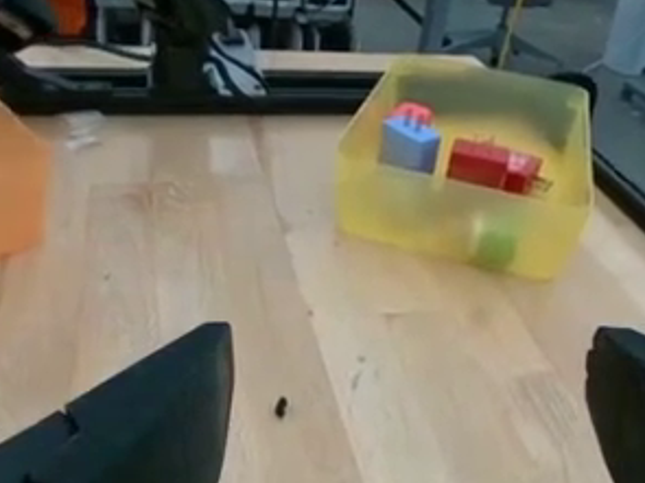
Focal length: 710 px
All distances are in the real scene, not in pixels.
Q: distance between point (630, 116) and point (254, 103)? Use a full sentence. Answer: The estimated distance from point (254, 103) to point (630, 116) is 2930 millimetres.
How much distance separates the camera from point (624, 3)? Use a full sentence. Answer: The photo places point (624, 3) at a depth of 3463 millimetres.
Which is the closer of the two, point (254, 103) or point (409, 208)? Use a full sentence. Answer: Looking at point (254, 103) and point (409, 208), the camera sits closer to point (409, 208).
Depth comparison between point (453, 377) and point (630, 116): which is farther? Use a full sentence. Answer: Of point (453, 377) and point (630, 116), the one with the larger depth is point (630, 116).
Quick check: how far is point (453, 377) from point (409, 208)? Use a full sentence. Answer: Taking depth into account, point (453, 377) and point (409, 208) are 139 millimetres apart.
How far apart, point to point, are point (346, 68) and point (482, 31)? Use a full sentence. Answer: The distance separating point (346, 68) and point (482, 31) is roughly 2709 millimetres.
